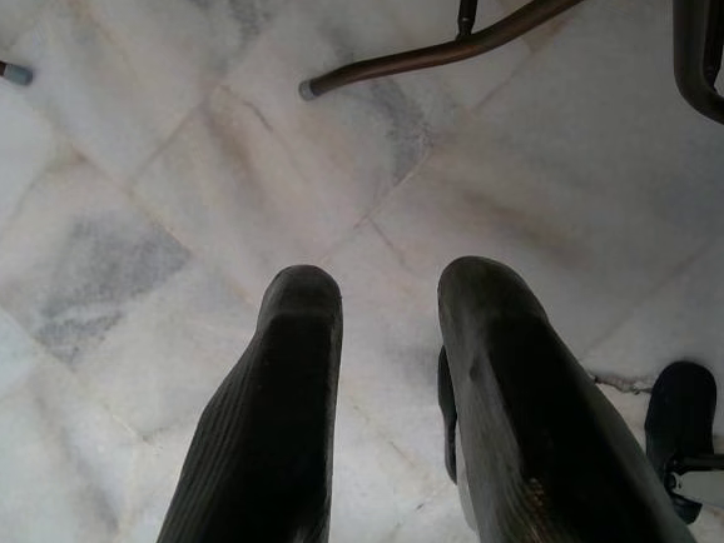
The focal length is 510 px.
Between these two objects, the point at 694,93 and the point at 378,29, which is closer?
the point at 694,93

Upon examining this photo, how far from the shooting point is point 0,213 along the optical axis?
70.2 centimetres

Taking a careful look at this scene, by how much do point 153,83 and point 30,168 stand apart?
0.689 ft

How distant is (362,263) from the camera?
0.657 metres

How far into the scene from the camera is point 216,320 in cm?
67.2

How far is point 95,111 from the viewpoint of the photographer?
0.690m

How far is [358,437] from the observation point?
2.145 ft

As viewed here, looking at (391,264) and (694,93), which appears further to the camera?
(391,264)

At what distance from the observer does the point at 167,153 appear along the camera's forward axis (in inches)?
26.78

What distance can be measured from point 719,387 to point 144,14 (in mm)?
879

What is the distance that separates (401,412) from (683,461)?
0.335 metres

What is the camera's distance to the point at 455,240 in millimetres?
647

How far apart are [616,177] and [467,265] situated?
61.9 cm

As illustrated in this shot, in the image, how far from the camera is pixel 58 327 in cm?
69.3

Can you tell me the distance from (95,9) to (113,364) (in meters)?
0.489

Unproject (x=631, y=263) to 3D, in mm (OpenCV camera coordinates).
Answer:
(331, -10, 626)

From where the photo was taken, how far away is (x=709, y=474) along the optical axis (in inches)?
23.08

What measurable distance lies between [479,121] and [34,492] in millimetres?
777

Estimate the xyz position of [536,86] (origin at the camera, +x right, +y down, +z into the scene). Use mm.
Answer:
(219, -232, 637)

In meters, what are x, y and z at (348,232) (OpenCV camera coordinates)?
(-0.017, -0.051, 0.659)
